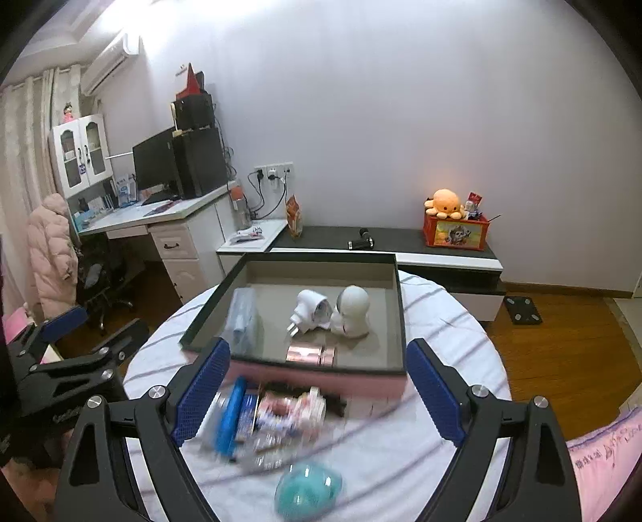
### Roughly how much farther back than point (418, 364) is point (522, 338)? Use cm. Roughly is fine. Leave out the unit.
92

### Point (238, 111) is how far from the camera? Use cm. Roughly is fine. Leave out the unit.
117

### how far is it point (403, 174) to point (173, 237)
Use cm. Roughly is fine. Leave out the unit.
124

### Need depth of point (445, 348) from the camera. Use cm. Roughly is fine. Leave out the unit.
30

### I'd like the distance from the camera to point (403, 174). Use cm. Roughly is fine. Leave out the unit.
120

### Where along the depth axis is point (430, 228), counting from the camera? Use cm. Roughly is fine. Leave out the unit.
112

